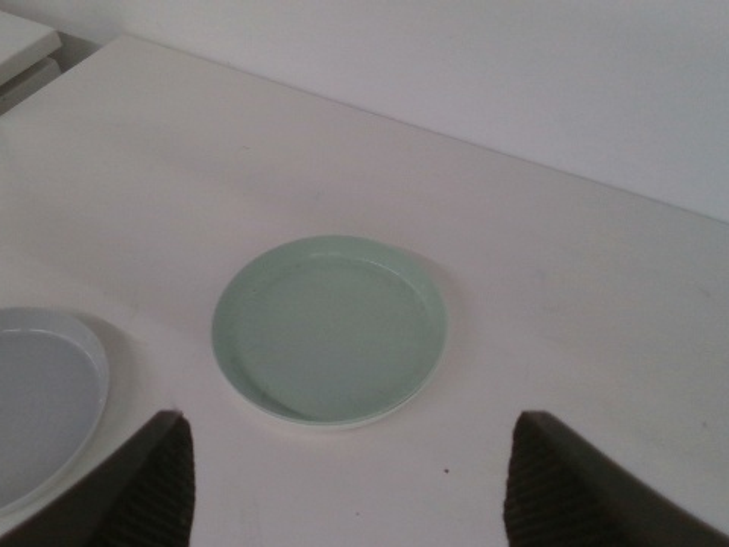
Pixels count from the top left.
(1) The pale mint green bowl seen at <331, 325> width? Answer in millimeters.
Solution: around 183 millimeters
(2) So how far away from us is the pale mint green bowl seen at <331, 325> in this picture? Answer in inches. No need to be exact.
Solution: around 22 inches
